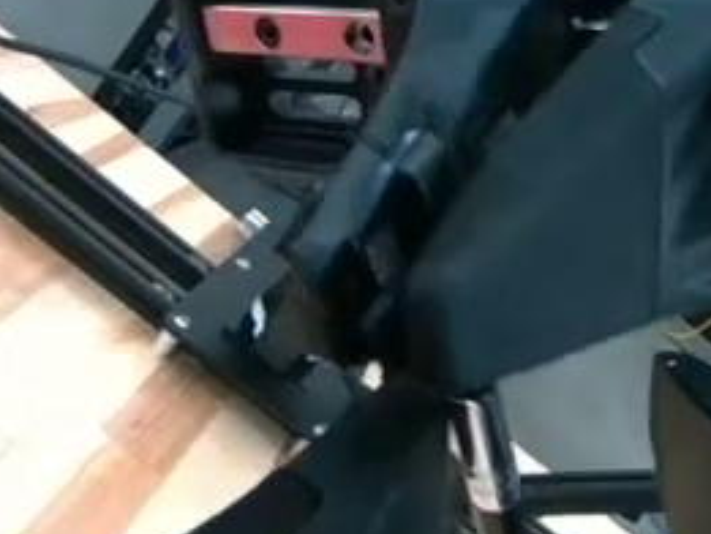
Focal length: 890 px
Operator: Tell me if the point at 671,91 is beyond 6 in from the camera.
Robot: No
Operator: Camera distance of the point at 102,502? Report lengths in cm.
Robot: Roughly 44.5 cm from the viewpoint.
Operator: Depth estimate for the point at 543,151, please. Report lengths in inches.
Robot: Looks like 3.4 in.
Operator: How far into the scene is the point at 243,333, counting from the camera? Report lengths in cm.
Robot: Somewhere near 57.1 cm.
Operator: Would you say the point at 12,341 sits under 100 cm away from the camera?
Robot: Yes
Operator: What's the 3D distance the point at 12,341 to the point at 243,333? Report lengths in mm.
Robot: Looks like 136 mm.
